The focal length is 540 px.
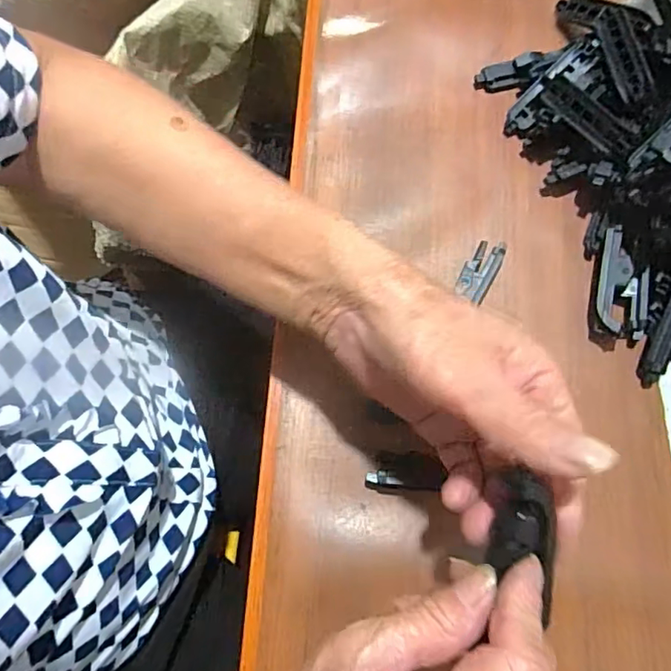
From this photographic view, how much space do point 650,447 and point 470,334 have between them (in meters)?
0.188

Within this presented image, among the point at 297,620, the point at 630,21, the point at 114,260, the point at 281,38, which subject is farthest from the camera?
the point at 281,38

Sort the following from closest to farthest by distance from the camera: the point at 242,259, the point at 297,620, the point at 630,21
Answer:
1. the point at 242,259
2. the point at 297,620
3. the point at 630,21

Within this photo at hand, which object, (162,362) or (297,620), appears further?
(162,362)

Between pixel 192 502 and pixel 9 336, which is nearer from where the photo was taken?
pixel 9 336

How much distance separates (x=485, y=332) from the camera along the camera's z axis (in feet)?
0.681

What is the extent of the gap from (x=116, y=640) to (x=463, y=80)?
0.434 meters

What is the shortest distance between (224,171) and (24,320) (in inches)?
4.90

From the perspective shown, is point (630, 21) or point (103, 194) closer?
point (103, 194)

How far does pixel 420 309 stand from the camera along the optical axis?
20.5cm

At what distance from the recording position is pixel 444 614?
0.197 m

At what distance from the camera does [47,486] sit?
26.9 cm

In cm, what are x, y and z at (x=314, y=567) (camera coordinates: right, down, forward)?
(-1.2, 12.7, 29.3)

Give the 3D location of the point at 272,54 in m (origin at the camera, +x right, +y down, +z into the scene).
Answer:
(-0.076, -0.335, 0.640)

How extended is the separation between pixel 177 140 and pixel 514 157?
22.4 centimetres

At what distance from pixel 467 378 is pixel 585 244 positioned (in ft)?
0.652

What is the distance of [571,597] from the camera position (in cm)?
30.9

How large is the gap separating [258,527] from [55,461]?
11.4cm

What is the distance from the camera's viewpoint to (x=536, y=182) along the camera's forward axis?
0.359 meters

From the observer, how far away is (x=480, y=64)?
0.379m

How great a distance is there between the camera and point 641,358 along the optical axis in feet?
1.046

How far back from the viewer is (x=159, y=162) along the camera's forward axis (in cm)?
25.4

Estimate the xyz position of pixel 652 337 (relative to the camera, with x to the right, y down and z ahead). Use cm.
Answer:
(18.7, 0.1, 31.7)
